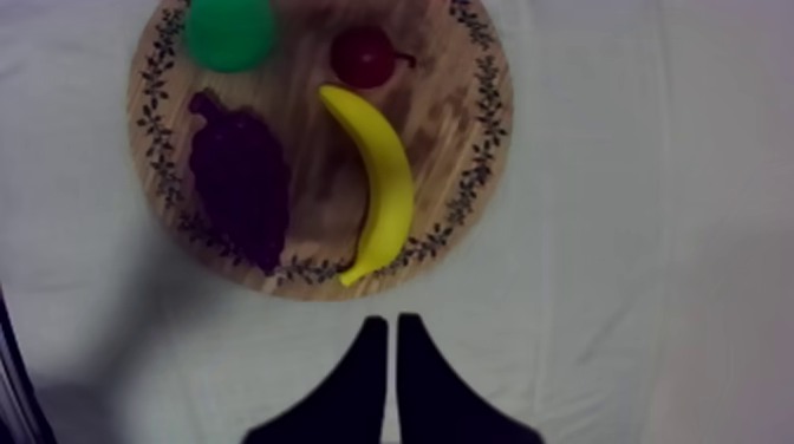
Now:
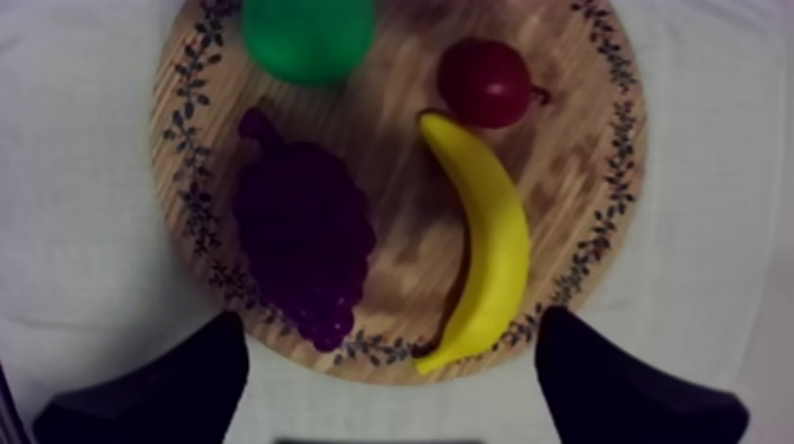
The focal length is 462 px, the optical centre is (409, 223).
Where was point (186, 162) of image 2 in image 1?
[154, 141]
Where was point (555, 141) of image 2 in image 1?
[430, 94]
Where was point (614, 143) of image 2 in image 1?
[481, 90]
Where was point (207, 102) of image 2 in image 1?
[166, 96]
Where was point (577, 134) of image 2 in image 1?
[448, 87]
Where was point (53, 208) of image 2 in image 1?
[56, 191]
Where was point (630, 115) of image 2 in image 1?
[492, 66]
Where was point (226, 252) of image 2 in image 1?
[188, 204]
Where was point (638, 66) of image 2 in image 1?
[495, 27]
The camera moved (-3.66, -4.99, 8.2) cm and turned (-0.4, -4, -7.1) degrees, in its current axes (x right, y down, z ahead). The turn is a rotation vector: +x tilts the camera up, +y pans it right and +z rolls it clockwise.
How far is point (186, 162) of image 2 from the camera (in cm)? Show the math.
Match in image 1: (154, 141)
Lens distortion: too large to triangulate
Depth ≈ 21.8 cm
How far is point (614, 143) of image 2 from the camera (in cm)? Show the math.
Match in image 1: (481, 90)
Lens distortion: too large to triangulate
Depth ≈ 27.6 cm
